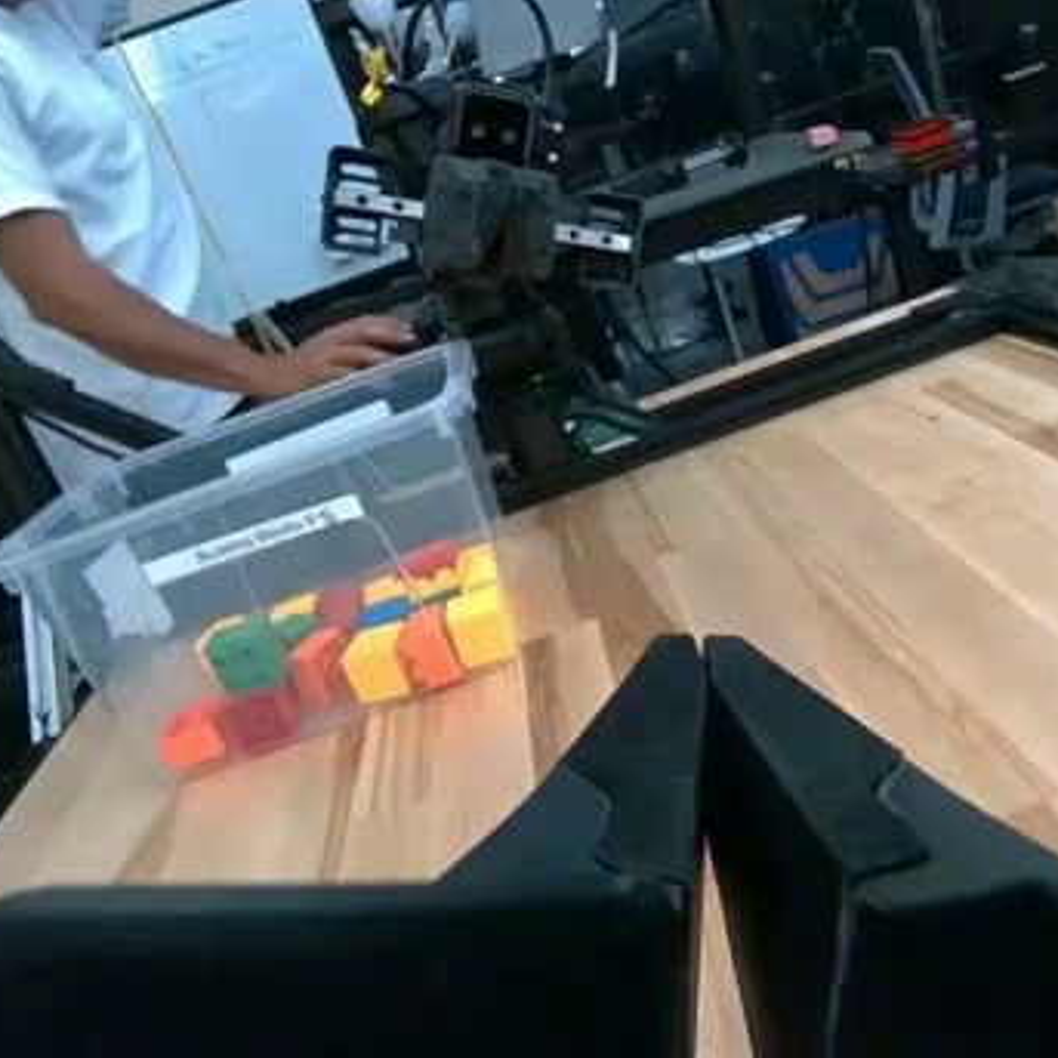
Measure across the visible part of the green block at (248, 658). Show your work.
Physical span ≈ 4.0 cm
Edges: (213, 672), (285, 645)
Apparent span = sqrt((285 - 213)^2 + (672 - 645)^2) = 77 px
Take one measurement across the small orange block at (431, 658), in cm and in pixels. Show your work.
Physical span ≈ 4.2 cm
Edges: (416, 615), (442, 687)
Apparent span = sqrt((442 - 416)^2 + (687 - 615)^2) = 77 px
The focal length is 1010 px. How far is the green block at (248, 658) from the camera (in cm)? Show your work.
Depth = focal length * physical span / apparent span = 1010 * 4.0 / 77 = 52.5 cm
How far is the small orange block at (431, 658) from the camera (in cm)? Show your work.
Depth = focal length * physical span / apparent span = 1010 * 4.2 / 77 = 55.1 cm
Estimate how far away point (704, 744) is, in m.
0.081
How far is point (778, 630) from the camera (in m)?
0.480
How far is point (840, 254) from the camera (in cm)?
363.5
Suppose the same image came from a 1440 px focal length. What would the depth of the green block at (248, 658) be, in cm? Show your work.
Depth = focal length * physical span / apparent span = 1440 * 4.0 / 77 = 74.8 cm
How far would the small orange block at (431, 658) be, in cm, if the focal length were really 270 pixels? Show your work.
Depth = focal length * physical span / apparent span = 270 * 4.2 / 77 = 14.7 cm
